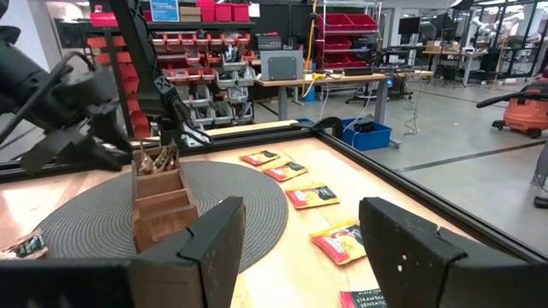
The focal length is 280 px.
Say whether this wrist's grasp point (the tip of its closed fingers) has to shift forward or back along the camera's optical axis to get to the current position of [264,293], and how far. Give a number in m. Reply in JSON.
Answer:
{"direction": "forward", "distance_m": 0.181}

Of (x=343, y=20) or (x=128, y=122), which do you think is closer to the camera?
(x=128, y=122)

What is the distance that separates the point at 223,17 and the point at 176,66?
49.9cm

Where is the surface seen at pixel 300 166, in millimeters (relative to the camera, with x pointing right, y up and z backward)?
(53, -24, -575)

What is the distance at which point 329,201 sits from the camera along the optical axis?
17.67 inches

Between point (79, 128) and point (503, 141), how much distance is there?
3.594 metres

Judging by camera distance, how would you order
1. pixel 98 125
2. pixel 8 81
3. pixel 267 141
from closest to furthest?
pixel 8 81 < pixel 98 125 < pixel 267 141

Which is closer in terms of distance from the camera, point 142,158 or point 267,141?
point 142,158

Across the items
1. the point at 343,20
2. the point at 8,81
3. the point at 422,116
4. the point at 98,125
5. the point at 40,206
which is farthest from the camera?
the point at 422,116

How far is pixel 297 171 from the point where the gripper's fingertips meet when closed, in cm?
44.3

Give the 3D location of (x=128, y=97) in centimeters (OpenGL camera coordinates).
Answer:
(-125.3, 49.2, -235.4)

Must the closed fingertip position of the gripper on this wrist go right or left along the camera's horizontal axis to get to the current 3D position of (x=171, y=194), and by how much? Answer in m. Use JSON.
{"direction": "left", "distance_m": 0.158}

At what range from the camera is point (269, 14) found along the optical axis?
3481 millimetres

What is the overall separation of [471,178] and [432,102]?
107.69 inches

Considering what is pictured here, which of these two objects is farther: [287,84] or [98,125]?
[287,84]

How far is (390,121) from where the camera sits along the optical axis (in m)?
3.531

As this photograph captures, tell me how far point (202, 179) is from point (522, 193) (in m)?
2.317

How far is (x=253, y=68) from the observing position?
2232mm

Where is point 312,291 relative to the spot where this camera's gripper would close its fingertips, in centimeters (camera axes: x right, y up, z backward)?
(2.9, -12.7, -18.3)

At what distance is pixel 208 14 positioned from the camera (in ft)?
6.514

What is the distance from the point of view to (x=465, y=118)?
3.617 meters

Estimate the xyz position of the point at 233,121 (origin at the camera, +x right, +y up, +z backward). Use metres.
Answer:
(-0.332, 0.259, -2.193)

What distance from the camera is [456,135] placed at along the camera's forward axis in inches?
118.64

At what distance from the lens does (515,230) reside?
1.547 metres

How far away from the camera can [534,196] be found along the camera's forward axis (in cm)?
187.4

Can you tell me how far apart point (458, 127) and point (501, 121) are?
0.464m

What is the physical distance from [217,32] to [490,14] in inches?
182.22
